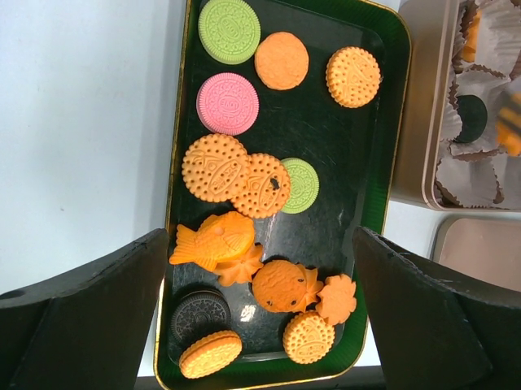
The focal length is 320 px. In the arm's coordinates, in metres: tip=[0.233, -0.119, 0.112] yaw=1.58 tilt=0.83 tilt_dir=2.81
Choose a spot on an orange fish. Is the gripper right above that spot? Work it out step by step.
Orange fish: at (225, 237)
Going straight down, the gripper lands at: (217, 206)
Error right in the image ≈ 0.001 m
Error up in the image ≈ -0.019 m
Image right, in the arm's axes = (cos(yaw), sin(yaw)) = (cos(1.58), sin(1.58)) = (-0.009, 1.000)
Image up, in the arm's axes = (-sin(yaw), cos(yaw)) = (-1.000, -0.009)
Move = error right · image right + error up · image up = 0.001 · (-0.009, 1.000) + (-0.019) · (-1.000, -0.009) = (0.019, 0.001) m
Goal = tip + move = (0.233, -0.119) + (0.019, 0.001) = (0.252, -0.118) m
Distance to move = √(0.019² + 0.001²) = 0.019 m
Lined up (within 0.02 m)? 0.019 < 0.02, so yes
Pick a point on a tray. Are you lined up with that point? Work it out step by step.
Tray: at (348, 144)
Going straight down, the gripper lands at: (217, 206)
Error right in the image ≈ 0.115 m
Error up in the image ≈ 0.048 m
Image right, in the arm's axes = (cos(yaw), sin(yaw)) = (cos(1.58), sin(1.58)) = (-0.009, 1.000)
Image up, in the arm's axes = (-sin(yaw), cos(yaw)) = (-1.000, -0.009)
Move = error right · image right + error up · image up = 0.115 · (-0.009, 1.000) + 0.048 · (-1.000, -0.009) = (-0.049, 0.115) m
Goal = tip + move = (0.233, -0.119) + (-0.049, 0.115) = (0.184, -0.004) m
Distance to move = √((-0.049)² + 0.115²) = 0.125 m
Lined up (within 0.02 m)? 0.125 ≥ 0.02, so no
